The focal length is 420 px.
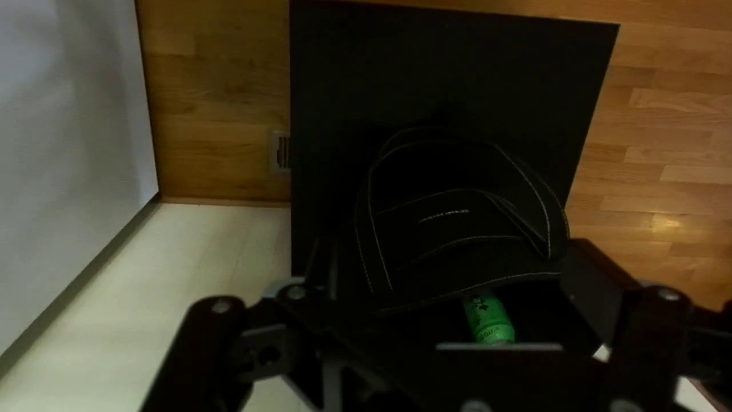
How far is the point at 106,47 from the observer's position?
0.892m

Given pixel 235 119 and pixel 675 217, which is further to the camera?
pixel 675 217

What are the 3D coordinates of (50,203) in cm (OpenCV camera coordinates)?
(-56.1, -0.6, 74.0)

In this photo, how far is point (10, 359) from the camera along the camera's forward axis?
0.683 metres

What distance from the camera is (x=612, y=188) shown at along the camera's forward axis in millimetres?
1380

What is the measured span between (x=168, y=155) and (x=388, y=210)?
78.9 centimetres

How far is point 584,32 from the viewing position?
2.336 feet

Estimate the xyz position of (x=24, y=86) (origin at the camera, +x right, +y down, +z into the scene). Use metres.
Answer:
(-0.538, -0.188, 0.656)

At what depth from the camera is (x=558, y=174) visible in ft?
2.711

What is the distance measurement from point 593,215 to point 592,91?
78.9cm

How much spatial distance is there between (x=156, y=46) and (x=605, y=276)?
1.233 metres

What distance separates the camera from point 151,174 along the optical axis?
1168mm

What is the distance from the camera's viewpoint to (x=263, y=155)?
4.110 feet

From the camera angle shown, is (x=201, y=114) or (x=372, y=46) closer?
(x=372, y=46)

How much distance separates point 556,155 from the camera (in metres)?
0.808

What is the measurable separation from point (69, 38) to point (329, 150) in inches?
20.24

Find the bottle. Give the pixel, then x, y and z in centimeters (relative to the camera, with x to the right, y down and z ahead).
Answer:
(488, 318), at (19.5, 18.1, 68.5)

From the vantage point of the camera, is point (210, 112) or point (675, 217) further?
point (675, 217)
